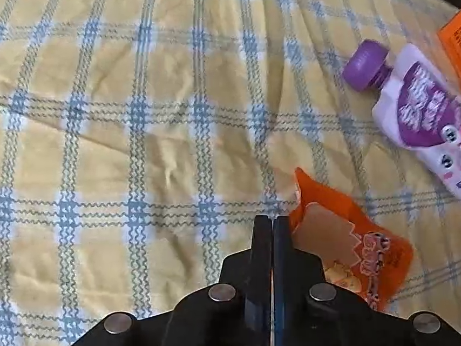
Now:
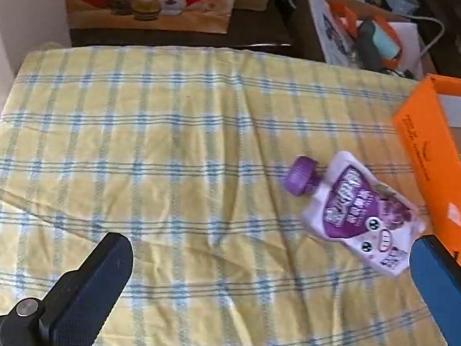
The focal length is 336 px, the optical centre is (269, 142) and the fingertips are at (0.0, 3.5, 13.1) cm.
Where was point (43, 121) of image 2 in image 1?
out of view
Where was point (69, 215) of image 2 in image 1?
[34, 95]
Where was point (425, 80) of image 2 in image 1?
out of view
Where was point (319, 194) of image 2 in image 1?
[389, 89]
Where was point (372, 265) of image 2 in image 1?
[447, 187]
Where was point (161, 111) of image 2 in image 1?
out of view
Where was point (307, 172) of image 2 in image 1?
[377, 59]
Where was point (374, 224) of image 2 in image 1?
[450, 134]
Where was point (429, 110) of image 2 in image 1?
out of view
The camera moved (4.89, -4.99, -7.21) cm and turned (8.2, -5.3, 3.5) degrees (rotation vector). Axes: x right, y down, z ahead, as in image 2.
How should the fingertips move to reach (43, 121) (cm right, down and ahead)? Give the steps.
Match in image 1: out of view, so can't triangulate
Estimated depth ≈ 24.3 cm
Right of the camera ≈ -19.5 cm
Down from the camera ≈ -1.9 cm
From the fingertips = (right, down, depth) − fingertips = (-19.5, -1.9, 24.3) − (0.0, 3.5, 13.1) = (-19.5, -5.4, 11.2) cm
Between the fingers? no
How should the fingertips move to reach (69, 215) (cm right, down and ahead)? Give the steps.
Match in image 1: (34, 95)
Lens distortion: too large to triangulate
Estimated depth ≈ 20.9 cm
Right of the camera ≈ -14.6 cm
Down from the camera ≈ 5.3 cm
From the fingertips = (right, down, depth) − fingertips = (-14.6, 5.3, 20.9) − (0.0, 3.5, 13.1) = (-14.6, 1.8, 7.8) cm
Between the fingers? no
